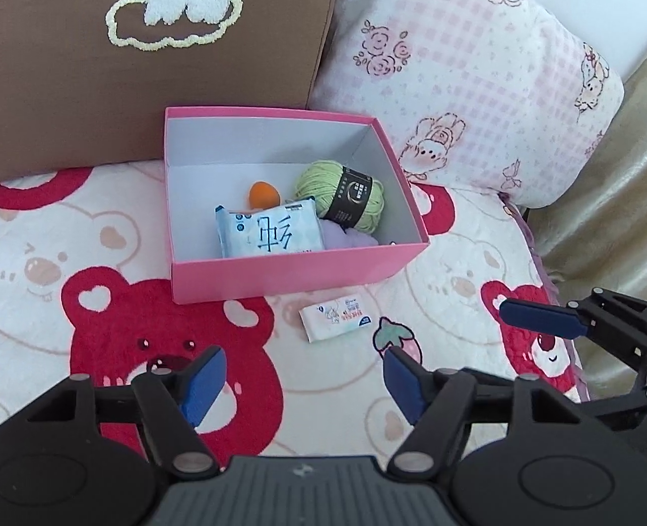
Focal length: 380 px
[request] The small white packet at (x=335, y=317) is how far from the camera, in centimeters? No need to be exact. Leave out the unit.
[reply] 44
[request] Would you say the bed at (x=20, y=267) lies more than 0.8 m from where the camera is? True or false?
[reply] False.
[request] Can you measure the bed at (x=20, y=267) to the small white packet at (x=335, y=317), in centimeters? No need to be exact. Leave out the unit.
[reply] 39
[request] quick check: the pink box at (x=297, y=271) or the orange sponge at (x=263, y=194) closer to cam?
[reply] pink box
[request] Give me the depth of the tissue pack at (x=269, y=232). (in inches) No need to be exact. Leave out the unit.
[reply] 16
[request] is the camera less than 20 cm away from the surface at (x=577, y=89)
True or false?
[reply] False.
